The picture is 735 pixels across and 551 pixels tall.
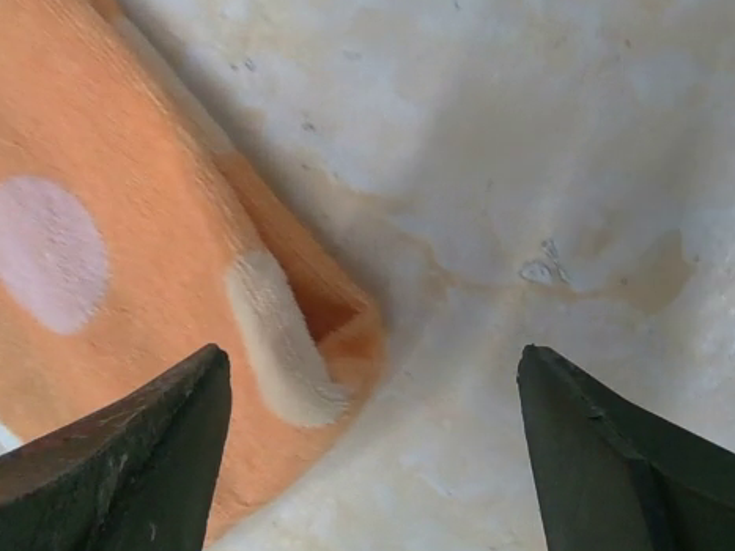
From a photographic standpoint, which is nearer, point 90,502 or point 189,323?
point 90,502

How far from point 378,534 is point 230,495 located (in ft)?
0.154

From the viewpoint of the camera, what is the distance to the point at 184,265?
7.12 inches

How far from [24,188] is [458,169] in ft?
0.399

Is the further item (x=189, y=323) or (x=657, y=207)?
(x=189, y=323)

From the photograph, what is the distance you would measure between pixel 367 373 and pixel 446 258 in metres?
0.037

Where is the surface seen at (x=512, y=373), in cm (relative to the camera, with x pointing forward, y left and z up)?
(17.6, -3.8, -2.5)

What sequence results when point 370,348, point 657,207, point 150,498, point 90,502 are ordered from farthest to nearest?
point 370,348
point 657,207
point 150,498
point 90,502

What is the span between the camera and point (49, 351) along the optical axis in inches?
8.30

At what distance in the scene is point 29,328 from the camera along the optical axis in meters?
0.210

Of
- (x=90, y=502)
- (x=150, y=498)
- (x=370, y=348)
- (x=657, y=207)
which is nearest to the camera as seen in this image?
(x=90, y=502)

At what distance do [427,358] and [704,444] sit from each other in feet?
0.322

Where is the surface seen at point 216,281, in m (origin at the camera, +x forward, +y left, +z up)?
(0.175, 0.038, -0.001)

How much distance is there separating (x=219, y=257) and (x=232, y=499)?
0.071 meters

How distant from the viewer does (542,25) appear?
0.482ft

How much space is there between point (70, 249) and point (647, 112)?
156 millimetres

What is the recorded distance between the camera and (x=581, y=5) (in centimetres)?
14.3

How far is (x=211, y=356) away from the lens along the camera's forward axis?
136mm

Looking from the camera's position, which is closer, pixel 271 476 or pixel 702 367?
pixel 702 367

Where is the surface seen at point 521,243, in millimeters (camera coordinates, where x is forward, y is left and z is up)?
(164, -38, 8)

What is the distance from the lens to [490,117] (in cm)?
15.7

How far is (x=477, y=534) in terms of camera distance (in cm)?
19.5

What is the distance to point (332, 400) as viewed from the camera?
0.165 metres
